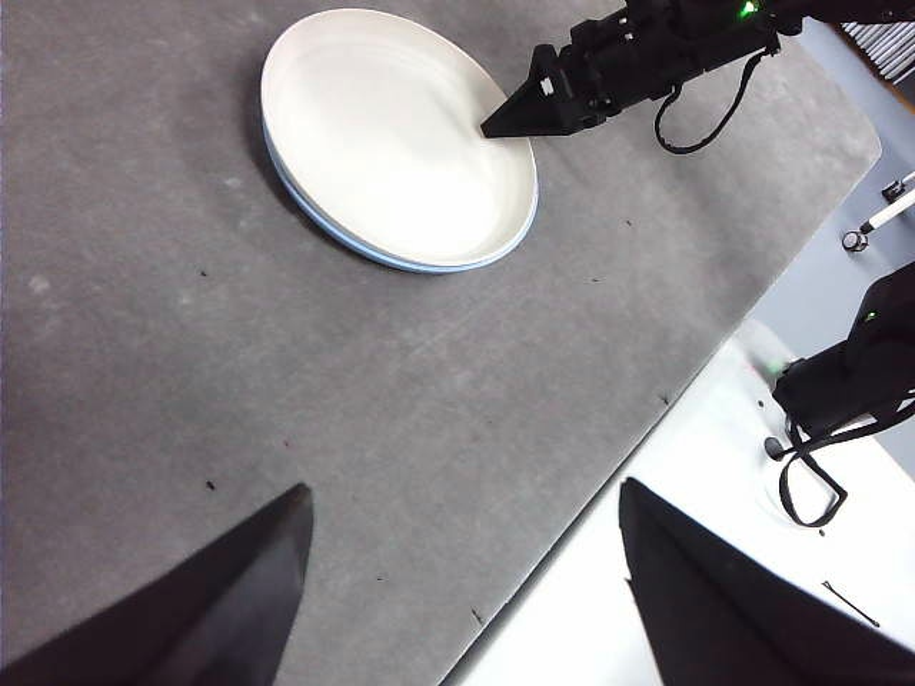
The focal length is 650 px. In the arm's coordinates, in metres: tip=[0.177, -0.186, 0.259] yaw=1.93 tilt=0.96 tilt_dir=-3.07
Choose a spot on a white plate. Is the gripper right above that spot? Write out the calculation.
White plate: pixel (376, 106)
Going straight down, the gripper lands at: (285, 648)
Gap right in the picture ≈ 0.013 m
Gap up in the picture ≈ 0.369 m
Picture right, in the arm's axes = (cos(yaw), sin(yaw)) = (cos(1.93), sin(1.93)) = (-0.352, 0.936)
Picture up, in the arm's axes = (-sin(yaw), cos(yaw)) = (-0.936, -0.352)
Move = gap right × picture right + gap up × picture up = 0.013 × (-0.352, 0.936) + 0.369 × (-0.936, -0.352) = (-0.350, -0.118) m
Target = tip + move = (0.177, -0.186) + (-0.350, -0.118) = (-0.173, -0.304) m
Length of the move = √((-0.350)² + (-0.118)²) = 0.369 m
Lined up (within 0.02 m)? 0.369 ≥ 0.02, so no
